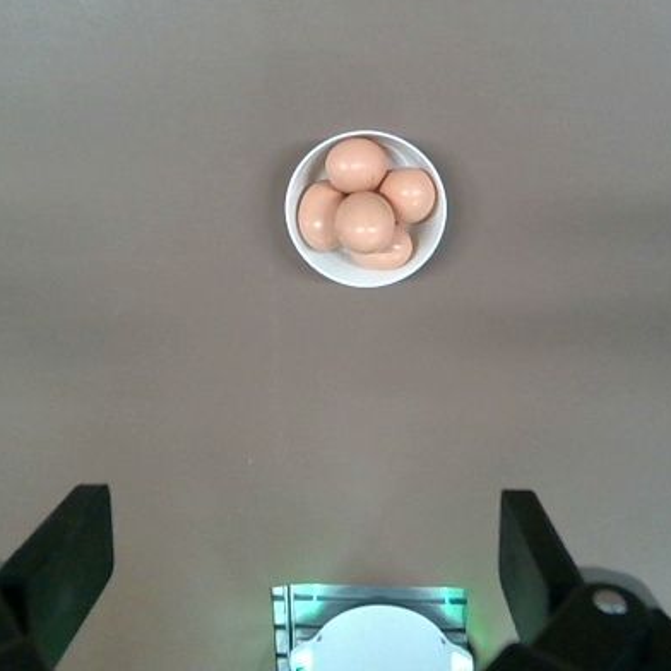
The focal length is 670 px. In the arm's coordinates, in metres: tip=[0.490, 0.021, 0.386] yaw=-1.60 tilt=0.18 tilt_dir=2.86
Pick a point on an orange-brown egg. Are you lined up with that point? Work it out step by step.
Orange-brown egg: at (322, 199)
Spot straight below the gripper: (355, 217)
Offset right in the image ~ -0.025 m
Offset up in the image ~ 0.007 m
Image right, in the arm's axes = (cos(yaw), sin(yaw)) = (cos(-1.60), sin(-1.60)) = (-0.029, -1.000)
Image up, in the arm's axes = (-sin(yaw), cos(yaw)) = (1.000, -0.029)
Move = offset right * image right + offset up * image up = -0.025 * (-0.029, -1.000) + 0.007 * (1.000, -0.029) = (0.008, 0.025) m
New position = tip + move = (0.490, 0.021) + (0.008, 0.025) = (0.498, 0.046) m
Length of the move = sqrt(0.008**2 + 0.025**2) = 0.026 m
Lined up (within 0.02 m)? 0.026 >= 0.02, so no
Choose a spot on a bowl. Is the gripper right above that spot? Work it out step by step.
Bowl: at (334, 264)
Spot straight below the gripper: (355, 217)
Offset right in the image ~ -0.018 m
Offset up in the image ~ -0.045 m
Image right, in the arm's axes = (cos(yaw), sin(yaw)) = (cos(-1.60), sin(-1.60)) = (-0.029, -1.000)
Image up, in the arm's axes = (-sin(yaw), cos(yaw)) = (1.000, -0.029)
Move = offset right * image right + offset up * image up = -0.018 * (-0.029, -1.000) + (-0.045) * (1.000, -0.029) = (-0.044, 0.019) m
New position = tip + move = (0.490, 0.021) + (-0.044, 0.019) = (0.446, 0.040) m
Length of the move = sqrt((-0.044)**2 + 0.019**2) = 0.048 m
Lined up (within 0.02 m)? 0.048 >= 0.02, so no
